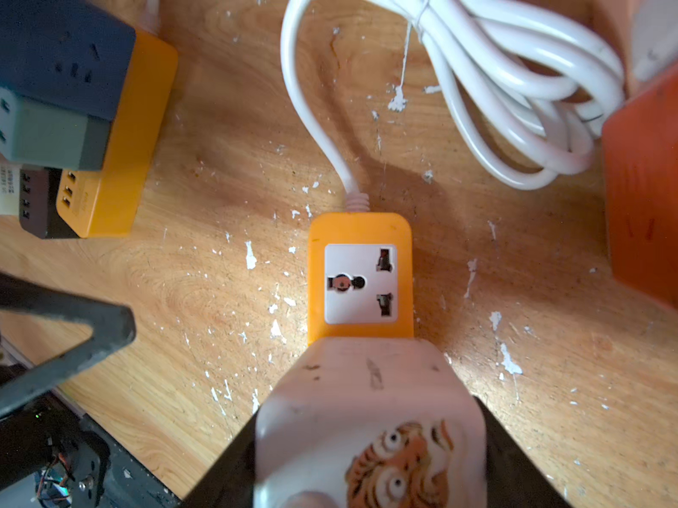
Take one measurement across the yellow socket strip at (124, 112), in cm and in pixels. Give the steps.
Real span ≈ 15.4 cm
Edges: (86, 237), (149, 33)
Span in the image = √((149 - 86)² + (237 - 33)²) = 214 px
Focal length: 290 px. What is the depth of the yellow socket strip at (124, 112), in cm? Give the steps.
Depth = focal length · real span / span in the image = 290 · 15.4 / 214 = 20.9 cm
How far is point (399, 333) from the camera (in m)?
0.125
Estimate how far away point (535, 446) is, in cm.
15.0
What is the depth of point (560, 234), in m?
0.139
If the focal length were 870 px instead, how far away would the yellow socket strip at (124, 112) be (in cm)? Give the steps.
Depth = focal length · real span / span in the image = 870 · 15.4 / 214 = 62.6 cm
